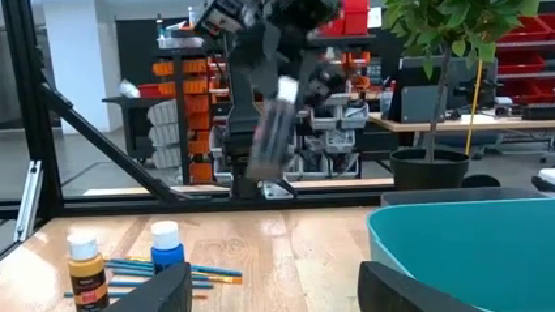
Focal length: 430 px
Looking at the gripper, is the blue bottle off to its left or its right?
Left.
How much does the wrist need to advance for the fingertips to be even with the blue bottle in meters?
About 0.279 m.
